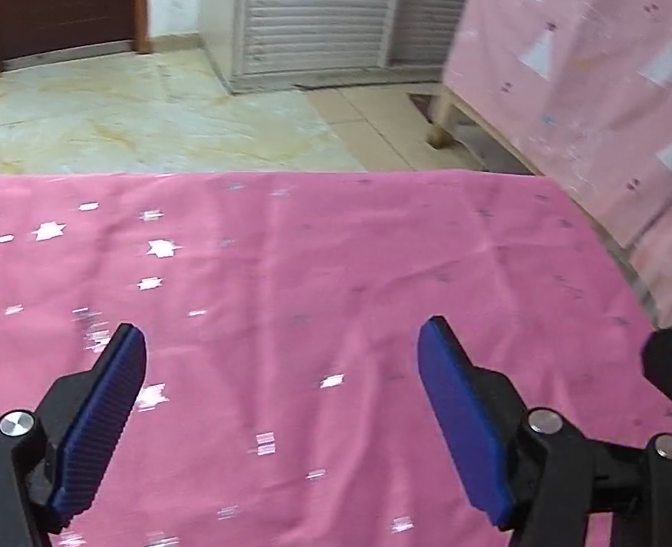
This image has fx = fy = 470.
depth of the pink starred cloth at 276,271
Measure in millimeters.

Close to 265 mm.

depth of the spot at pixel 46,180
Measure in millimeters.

Close to 276 mm.

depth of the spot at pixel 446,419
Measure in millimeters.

Close to 100 mm.

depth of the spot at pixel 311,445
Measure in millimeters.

Close to 200 mm.

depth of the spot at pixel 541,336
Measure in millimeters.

Close to 264 mm.

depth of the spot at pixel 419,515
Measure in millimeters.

Close to 184 mm.

